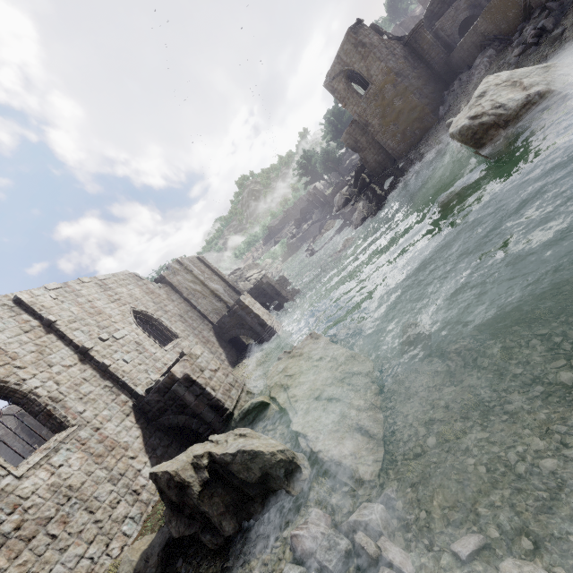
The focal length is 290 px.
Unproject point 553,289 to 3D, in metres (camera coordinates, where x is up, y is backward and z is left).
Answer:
(-0.07, -6.71, -6.26)

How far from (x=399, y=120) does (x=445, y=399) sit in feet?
96.9

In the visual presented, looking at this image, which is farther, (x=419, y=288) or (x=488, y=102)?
(x=488, y=102)

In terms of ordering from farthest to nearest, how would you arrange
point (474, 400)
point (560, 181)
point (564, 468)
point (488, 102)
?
1. point (488, 102)
2. point (560, 181)
3. point (474, 400)
4. point (564, 468)

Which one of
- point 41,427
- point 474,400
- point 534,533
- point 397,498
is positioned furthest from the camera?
point 41,427

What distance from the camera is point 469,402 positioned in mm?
5750

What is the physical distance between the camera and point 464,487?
4652mm

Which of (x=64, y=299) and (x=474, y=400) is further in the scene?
(x=64, y=299)

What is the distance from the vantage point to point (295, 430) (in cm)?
821

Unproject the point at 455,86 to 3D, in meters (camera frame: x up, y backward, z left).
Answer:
(16.45, -23.55, -13.87)

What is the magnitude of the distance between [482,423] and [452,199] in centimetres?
1085

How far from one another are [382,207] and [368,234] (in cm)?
405

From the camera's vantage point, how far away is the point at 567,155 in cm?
1053

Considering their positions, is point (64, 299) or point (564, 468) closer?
point (564, 468)

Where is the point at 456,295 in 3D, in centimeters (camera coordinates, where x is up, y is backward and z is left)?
(-28, -935, -554)

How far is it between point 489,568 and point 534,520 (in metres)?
0.86

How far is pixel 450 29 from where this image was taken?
1017 inches

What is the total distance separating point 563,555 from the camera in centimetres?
338

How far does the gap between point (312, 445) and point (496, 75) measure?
19.7 metres

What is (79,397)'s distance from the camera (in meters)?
10.6

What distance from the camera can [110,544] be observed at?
805 centimetres

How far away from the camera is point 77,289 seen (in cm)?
1467

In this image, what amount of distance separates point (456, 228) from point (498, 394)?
9.63m
